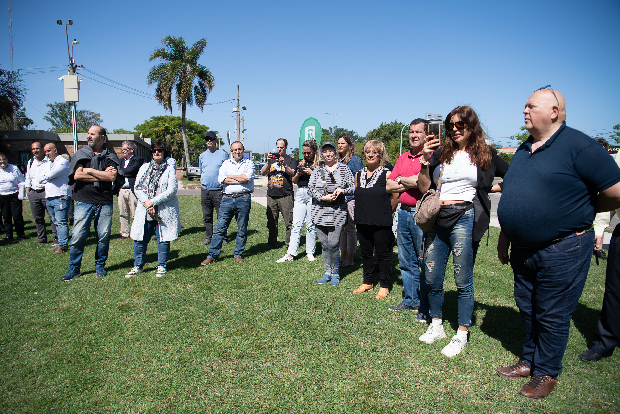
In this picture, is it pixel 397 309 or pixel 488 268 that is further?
pixel 488 268

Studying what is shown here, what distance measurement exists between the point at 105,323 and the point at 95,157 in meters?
2.54

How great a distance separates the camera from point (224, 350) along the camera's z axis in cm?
324

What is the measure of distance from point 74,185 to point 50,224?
526 centimetres

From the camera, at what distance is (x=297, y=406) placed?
99.2 inches

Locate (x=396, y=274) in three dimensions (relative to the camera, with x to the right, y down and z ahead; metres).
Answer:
(1.37, 1.08, 5.59)

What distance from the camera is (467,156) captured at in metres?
3.00

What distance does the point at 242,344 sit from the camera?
3.34 metres

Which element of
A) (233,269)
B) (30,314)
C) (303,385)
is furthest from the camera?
(233,269)

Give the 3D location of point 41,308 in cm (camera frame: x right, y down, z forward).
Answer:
(-314, 118, 410)

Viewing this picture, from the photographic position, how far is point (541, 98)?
2.49 meters

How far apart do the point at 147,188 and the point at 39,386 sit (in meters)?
2.98

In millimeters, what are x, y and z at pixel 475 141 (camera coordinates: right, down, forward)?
(1415, -560, 3012)

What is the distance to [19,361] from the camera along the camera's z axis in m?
3.01

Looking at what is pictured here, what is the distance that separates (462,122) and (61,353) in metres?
4.04

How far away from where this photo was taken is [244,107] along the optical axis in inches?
1854

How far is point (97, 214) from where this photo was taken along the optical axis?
203 inches

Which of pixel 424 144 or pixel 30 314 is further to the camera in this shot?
pixel 30 314

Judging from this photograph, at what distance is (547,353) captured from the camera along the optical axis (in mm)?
2623

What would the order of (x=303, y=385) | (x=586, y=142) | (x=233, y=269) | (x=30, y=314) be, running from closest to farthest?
(x=586, y=142) → (x=303, y=385) → (x=30, y=314) → (x=233, y=269)

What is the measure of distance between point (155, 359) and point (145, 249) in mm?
2632

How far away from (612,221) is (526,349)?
1089 cm

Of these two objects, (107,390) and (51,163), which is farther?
(51,163)
